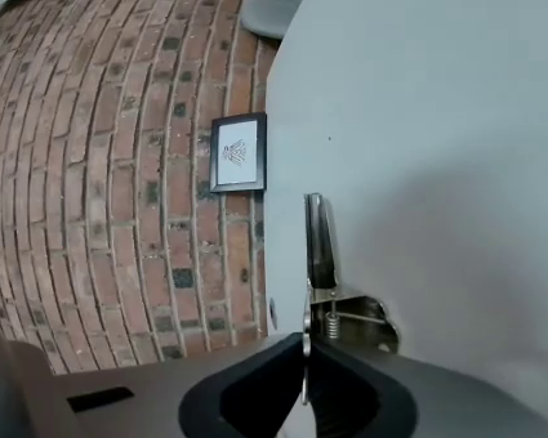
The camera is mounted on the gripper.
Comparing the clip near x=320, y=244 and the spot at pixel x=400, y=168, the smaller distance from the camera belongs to the spot at pixel x=400, y=168.
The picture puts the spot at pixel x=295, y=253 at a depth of 21.4 cm.
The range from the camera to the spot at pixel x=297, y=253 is 21.1 cm.
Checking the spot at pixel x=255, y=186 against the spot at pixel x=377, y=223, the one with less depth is the spot at pixel x=377, y=223.
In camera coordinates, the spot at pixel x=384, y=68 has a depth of 8.5 cm.
